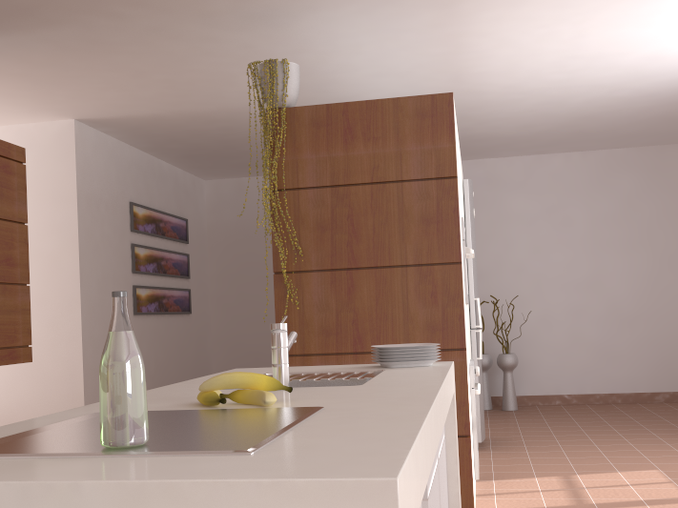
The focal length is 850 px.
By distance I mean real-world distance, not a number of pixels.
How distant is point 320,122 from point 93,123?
285 cm

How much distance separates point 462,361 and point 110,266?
360 cm

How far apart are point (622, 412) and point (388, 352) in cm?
545

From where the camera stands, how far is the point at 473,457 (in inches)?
172

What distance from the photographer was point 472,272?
5.91 meters

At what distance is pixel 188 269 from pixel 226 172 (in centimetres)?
110

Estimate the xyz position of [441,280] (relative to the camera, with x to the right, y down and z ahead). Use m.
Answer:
(0.47, 0.13, 3.94)

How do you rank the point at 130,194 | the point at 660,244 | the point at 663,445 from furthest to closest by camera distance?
1. the point at 660,244
2. the point at 130,194
3. the point at 663,445

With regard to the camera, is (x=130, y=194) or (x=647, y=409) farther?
(x=647, y=409)

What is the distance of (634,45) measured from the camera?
5.09 metres

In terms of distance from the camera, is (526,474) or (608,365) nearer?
(526,474)

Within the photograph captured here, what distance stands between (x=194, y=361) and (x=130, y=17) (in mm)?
4775

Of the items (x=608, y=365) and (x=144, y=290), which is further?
(x=608, y=365)

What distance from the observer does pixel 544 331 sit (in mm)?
8435

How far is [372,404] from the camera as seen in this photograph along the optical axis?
1713 mm

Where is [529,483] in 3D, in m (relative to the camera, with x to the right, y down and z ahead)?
(1.06, 1.28, 4.68)

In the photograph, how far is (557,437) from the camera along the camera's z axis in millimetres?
6272

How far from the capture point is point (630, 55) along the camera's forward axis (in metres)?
5.30

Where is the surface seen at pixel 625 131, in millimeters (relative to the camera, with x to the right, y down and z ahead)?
(2528, -1084, 7595)

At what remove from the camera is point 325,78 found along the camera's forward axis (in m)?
5.45

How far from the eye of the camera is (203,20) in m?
4.29

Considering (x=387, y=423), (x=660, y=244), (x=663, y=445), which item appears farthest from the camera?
(x=660, y=244)

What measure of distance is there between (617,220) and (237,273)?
389cm
